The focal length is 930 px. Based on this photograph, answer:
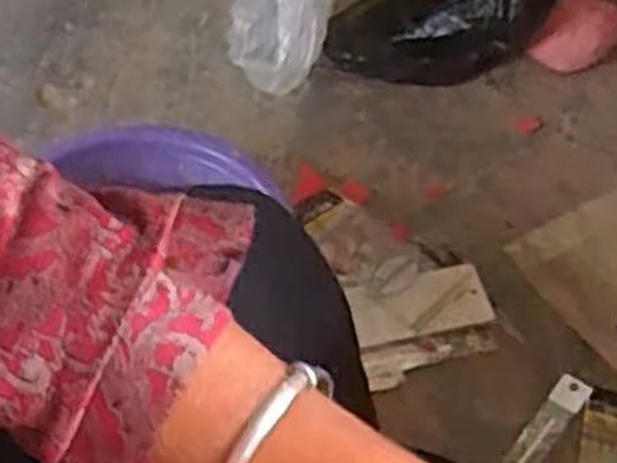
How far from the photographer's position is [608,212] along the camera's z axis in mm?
918

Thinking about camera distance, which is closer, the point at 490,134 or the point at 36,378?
the point at 36,378

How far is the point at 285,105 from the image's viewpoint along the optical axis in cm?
97.1

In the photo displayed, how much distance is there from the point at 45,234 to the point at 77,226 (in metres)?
0.010

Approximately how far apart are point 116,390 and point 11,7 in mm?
913

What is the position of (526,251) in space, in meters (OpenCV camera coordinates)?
(0.203, 0.019, 0.880)

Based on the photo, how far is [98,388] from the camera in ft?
0.904

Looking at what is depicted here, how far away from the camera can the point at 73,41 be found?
1042 mm

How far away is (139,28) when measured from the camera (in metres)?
1.055

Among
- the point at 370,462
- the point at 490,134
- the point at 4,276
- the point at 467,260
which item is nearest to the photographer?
the point at 370,462

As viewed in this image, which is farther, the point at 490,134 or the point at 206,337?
the point at 490,134

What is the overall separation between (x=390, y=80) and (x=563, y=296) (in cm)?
29.8

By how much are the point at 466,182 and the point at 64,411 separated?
704 millimetres

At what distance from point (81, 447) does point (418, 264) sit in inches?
23.97

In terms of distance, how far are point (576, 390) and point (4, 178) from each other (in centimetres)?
60.0

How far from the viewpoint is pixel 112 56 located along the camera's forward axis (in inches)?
41.54

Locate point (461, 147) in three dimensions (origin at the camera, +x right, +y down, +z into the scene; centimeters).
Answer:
(15.5, -8.5, 95.6)

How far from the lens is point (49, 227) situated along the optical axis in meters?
0.289

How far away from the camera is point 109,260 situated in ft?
0.938

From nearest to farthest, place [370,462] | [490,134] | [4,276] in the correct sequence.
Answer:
[370,462]
[4,276]
[490,134]

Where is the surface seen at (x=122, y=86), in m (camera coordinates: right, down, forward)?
(-0.209, -0.163, 1.042)

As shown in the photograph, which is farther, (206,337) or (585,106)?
(585,106)

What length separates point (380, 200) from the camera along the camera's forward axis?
3.032 ft
